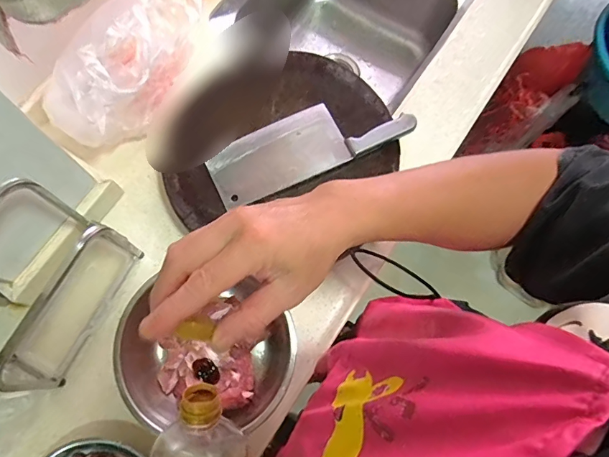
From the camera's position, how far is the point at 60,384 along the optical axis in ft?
1.963

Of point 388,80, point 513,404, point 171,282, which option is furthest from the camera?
point 388,80

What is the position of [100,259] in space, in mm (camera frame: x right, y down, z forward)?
(-307, 47, 639)

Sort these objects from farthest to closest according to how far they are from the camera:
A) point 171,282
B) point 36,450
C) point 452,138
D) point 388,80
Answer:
point 388,80 > point 452,138 > point 36,450 > point 171,282

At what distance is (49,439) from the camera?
58.8cm

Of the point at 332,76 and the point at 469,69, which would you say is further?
the point at 469,69

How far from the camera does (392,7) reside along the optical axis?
99.4 cm

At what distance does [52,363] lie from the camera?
585mm

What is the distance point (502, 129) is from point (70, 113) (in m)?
1.113

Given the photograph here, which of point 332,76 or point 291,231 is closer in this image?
point 291,231

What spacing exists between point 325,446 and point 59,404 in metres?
0.429

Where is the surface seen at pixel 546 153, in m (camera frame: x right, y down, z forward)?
(0.200, -0.062, 0.369)

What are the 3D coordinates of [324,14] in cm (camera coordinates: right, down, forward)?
(4.9, -52.8, 107.1)

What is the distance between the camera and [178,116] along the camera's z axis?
2.237 feet

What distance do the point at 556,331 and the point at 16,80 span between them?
0.793m

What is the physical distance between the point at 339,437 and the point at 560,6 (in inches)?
58.88

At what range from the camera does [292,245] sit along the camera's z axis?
283mm

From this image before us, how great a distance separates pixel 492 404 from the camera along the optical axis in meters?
0.245

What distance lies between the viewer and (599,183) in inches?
12.66

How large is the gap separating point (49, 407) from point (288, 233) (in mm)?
527

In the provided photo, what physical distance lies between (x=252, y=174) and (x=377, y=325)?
286mm

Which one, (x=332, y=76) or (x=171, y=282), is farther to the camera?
(x=332, y=76)

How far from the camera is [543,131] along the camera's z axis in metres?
1.198
